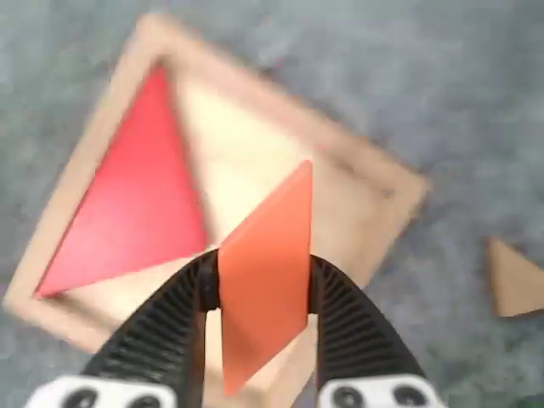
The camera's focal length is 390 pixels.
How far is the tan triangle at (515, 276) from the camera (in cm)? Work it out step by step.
Real size ≈ 2.8 cm
Edges: (515, 250), (515, 315)
Size in the image = 315 - 250 = 65 px
Distance from the camera = focal length × real size / size in the image = 390 × 2.8 / 65 = 16.8 cm
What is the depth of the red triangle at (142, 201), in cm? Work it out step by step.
Real size ≈ 4.9 cm
Edges: (94, 177), (207, 235)
Size in the image = √((207 - 94)² + (235 - 177)²) = 127 px
Distance from the camera = focal length × real size / size in the image = 390 × 4.9 / 127 = 15.0 cm
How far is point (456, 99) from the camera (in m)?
0.152
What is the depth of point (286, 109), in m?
0.146
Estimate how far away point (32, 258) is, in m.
0.153
